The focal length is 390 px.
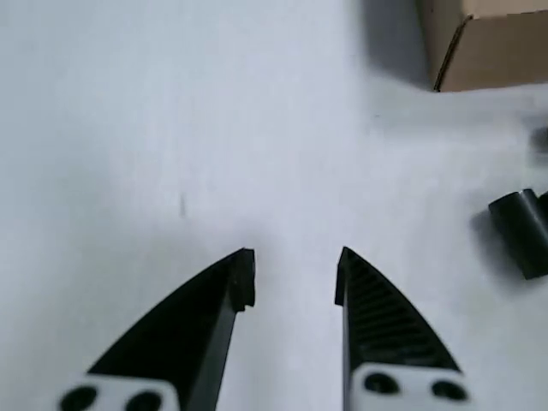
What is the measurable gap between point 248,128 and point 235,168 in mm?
24

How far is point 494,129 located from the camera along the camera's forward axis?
185 millimetres

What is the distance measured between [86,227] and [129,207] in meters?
0.026

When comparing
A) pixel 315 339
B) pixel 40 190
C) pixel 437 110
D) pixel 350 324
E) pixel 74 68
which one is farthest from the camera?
pixel 74 68

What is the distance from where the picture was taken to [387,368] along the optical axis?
0.077 m

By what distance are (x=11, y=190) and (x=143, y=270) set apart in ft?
0.330

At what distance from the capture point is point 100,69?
0.243 m

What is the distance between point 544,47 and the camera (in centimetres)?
16.1

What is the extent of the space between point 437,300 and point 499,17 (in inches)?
4.48

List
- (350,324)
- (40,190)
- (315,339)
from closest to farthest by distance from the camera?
1. (350,324)
2. (315,339)
3. (40,190)

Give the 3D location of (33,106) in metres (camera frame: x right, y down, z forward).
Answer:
(-0.150, -0.061, 0.243)

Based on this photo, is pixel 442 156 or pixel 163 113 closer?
pixel 442 156

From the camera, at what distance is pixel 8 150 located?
23.4 cm

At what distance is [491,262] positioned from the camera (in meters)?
0.166

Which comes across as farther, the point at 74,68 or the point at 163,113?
the point at 74,68

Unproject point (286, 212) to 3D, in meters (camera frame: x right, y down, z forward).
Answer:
(0.006, 0.004, 0.188)

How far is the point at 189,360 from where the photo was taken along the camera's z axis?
83 millimetres

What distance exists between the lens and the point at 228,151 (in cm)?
20.6

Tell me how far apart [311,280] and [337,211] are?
3.5 cm

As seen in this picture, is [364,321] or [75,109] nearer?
[364,321]

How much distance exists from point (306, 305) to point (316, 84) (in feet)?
0.384

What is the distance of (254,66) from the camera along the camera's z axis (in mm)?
222

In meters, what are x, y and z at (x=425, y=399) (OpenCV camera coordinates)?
(0.027, 0.035, 0.070)
